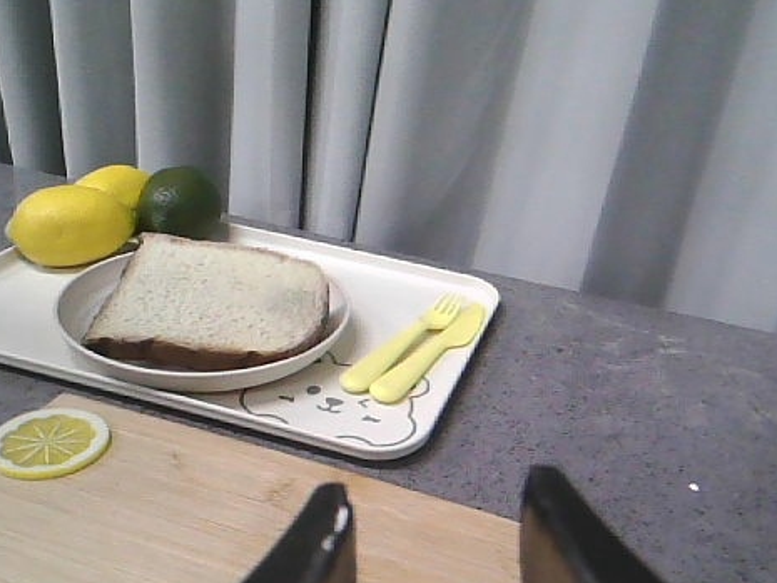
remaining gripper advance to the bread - 401 mm
